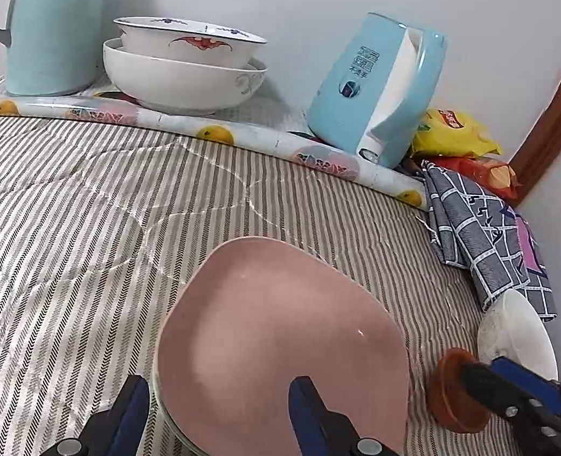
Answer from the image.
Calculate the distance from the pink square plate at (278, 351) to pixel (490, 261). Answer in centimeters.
approximately 27.5 centimeters
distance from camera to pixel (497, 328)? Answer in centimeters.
approximately 24.5 centimeters
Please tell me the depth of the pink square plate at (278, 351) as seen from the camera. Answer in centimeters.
approximately 18.0 centimeters
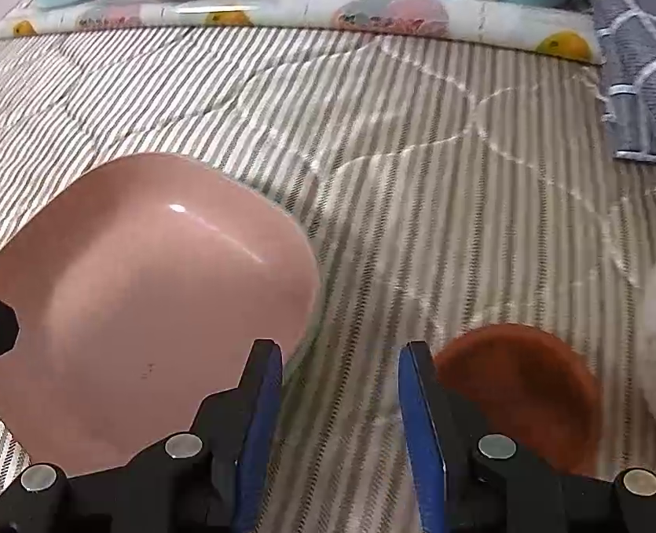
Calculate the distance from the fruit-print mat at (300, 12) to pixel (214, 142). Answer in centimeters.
approximately 12.2 centimeters
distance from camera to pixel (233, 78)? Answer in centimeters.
approximately 30.6 centimeters
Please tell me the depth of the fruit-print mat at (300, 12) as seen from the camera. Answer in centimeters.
approximately 31.1 centimeters
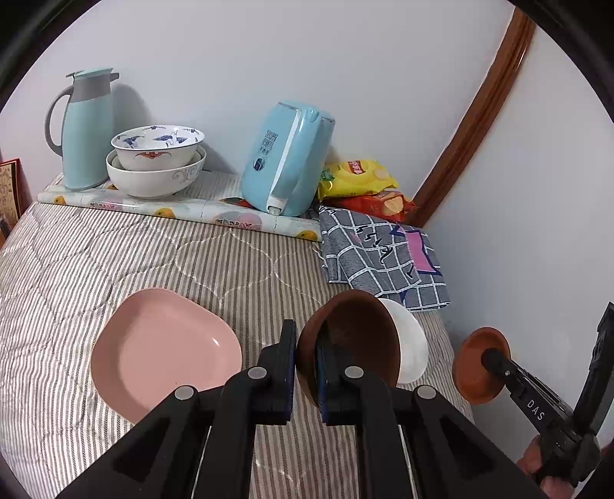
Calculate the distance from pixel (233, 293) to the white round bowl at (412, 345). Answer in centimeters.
approximately 25.8 centimeters
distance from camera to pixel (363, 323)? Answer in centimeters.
approximately 12.7 centimeters
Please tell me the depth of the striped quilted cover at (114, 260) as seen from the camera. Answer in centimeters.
approximately 25.3 centimeters
